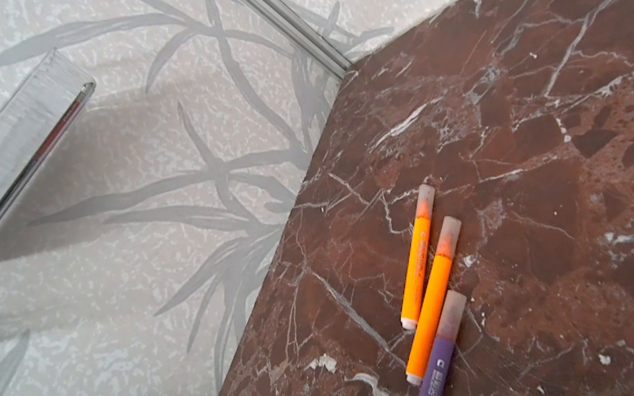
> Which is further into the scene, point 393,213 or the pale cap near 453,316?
Point 393,213
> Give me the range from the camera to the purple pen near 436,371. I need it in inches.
12.3 in
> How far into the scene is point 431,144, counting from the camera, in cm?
46.4 cm
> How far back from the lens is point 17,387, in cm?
54.8 cm
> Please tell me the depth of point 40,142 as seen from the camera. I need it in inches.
18.8 in
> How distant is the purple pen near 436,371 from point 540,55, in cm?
28.8 cm
